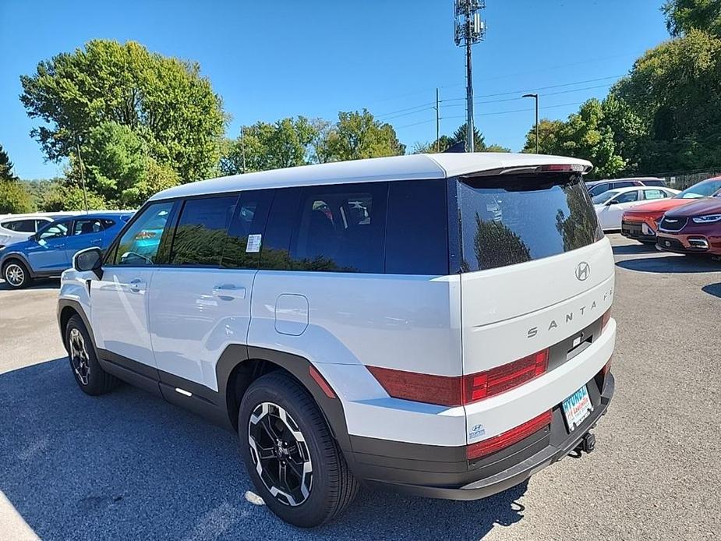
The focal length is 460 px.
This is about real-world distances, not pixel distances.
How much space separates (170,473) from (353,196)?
2.22m

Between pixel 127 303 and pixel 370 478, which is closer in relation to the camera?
pixel 370 478

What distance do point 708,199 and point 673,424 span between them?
7890 millimetres

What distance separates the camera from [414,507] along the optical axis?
8.36 ft

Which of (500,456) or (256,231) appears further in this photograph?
(256,231)

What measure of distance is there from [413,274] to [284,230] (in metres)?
0.91

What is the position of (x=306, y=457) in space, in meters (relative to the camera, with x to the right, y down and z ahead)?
(-0.27, 0.94, 2.29)

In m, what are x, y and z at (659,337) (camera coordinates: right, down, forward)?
(3.34, 0.74, 5.10)

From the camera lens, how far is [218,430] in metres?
3.57

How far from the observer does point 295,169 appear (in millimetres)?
2703

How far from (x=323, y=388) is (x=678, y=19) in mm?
49910

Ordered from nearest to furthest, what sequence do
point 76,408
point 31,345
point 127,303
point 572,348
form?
point 572,348
point 127,303
point 76,408
point 31,345

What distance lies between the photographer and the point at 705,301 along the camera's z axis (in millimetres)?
6328

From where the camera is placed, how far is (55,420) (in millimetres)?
3900

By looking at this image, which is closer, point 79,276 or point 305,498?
point 305,498

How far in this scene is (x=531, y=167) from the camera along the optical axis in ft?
7.30

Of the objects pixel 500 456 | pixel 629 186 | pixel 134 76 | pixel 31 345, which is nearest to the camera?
pixel 500 456

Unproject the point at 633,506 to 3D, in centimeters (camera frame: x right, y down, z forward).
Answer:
(145, 125, 243)

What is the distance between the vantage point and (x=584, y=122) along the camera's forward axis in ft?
110

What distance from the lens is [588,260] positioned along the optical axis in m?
2.43

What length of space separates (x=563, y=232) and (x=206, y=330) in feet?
6.90

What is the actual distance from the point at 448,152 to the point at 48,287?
1284 centimetres

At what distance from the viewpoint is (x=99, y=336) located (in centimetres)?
390
